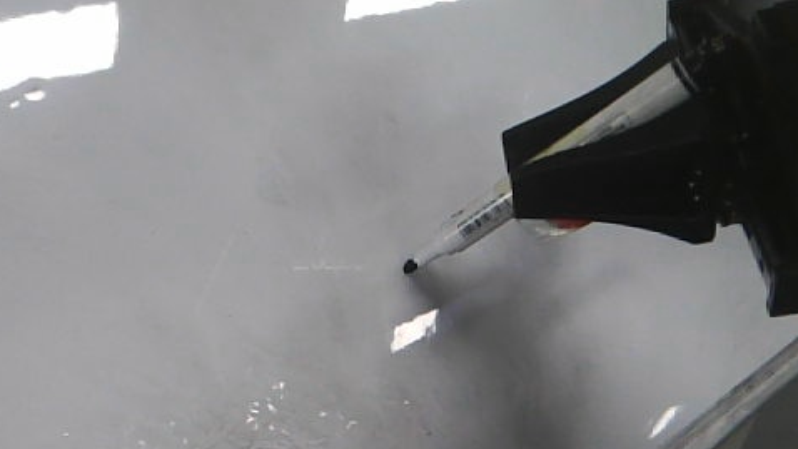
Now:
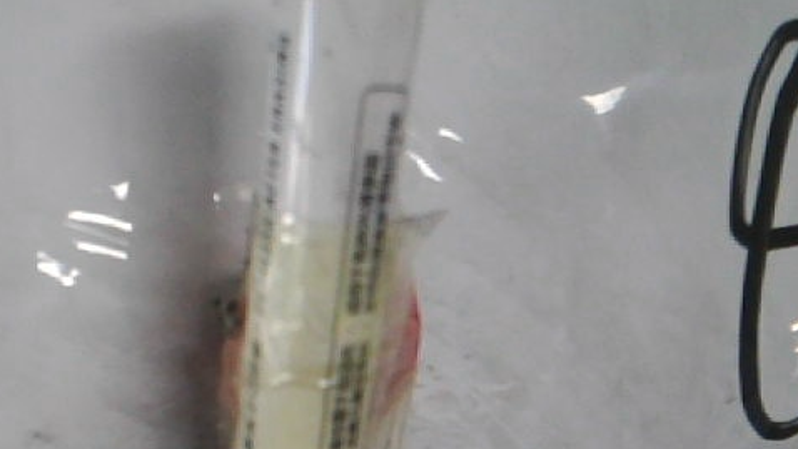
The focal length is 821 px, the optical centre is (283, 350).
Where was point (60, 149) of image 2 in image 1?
[125, 372]
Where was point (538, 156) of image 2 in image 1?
[304, 342]
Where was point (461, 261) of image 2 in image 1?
[285, 389]
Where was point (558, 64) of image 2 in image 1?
[301, 306]
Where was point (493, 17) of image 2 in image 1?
[270, 295]
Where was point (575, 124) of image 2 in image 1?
[315, 327]
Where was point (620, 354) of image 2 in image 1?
[368, 418]
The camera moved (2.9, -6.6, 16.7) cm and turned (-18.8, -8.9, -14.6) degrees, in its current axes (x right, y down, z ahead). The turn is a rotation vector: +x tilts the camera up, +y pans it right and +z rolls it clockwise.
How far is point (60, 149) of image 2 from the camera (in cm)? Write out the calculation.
Same point in image 1: (125, 372)
Lens distortion: small
Without the rotation = (125, 372) rotated by (18.8, 8.9, 14.6) degrees = (284, 73)
Shift in x = 284 - 60 = 224 px
Pixels from centre = 284 - 283 = 1 px
Depth = (focal length * move right - pixels from centre * move ahead) / shift = (821 * 2.9 - 1 * 16.7) / 224 = (2380.9 - 16.7) / 224 = 2364.2 / 224 = 10.6 cm
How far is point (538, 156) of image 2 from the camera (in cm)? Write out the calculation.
Same point in image 1: (304, 342)
Lens distortion: small
Without the rotation = (304, 342) rotated by (18.8, 8.9, 14.6) degrees = (476, 85)
Shift in y = 85 - 156 = -71 px
Pixels from centre = 85 - 350 = -265 px
Depth = (focal length * move down - pixels from centre * move ahead) / shift = (821 * (-6.6) - (-265) * 16.7) / (-71) = (-5418.6 - (-4425.5)) / (-71) = -993.1 / (-71) = 14.0 cm
